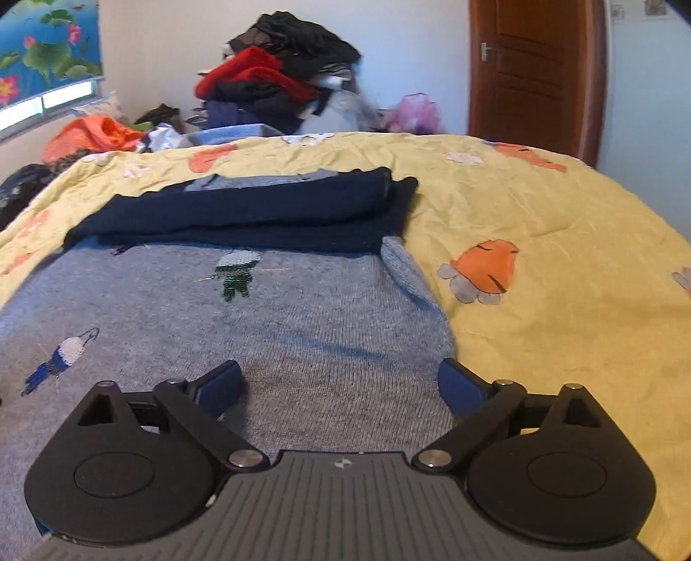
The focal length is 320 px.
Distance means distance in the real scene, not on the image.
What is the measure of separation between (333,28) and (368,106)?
73.2 centimetres

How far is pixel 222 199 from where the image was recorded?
29.8cm

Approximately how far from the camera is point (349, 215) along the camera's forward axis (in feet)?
0.842

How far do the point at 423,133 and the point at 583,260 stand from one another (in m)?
1.824

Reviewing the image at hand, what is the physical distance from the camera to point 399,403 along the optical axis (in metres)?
0.132

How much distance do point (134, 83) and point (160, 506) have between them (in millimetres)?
3118

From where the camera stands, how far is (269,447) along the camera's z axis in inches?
4.67

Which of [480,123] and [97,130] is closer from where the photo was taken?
[97,130]

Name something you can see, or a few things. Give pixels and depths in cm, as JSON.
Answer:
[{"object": "yellow quilt", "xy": [540, 242], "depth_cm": 23.8}]

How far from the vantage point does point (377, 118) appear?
1.725 m

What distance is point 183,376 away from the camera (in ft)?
0.486

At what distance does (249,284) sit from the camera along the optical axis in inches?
8.24

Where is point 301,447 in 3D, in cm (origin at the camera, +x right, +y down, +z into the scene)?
(-1.7, 6.4, 11.9)

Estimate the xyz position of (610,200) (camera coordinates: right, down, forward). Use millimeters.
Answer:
(383, -126, 327)

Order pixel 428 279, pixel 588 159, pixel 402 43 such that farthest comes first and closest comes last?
pixel 402 43 → pixel 588 159 → pixel 428 279

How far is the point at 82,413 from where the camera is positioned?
60mm

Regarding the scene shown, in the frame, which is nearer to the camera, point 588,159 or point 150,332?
point 150,332

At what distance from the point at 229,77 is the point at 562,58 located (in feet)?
7.030
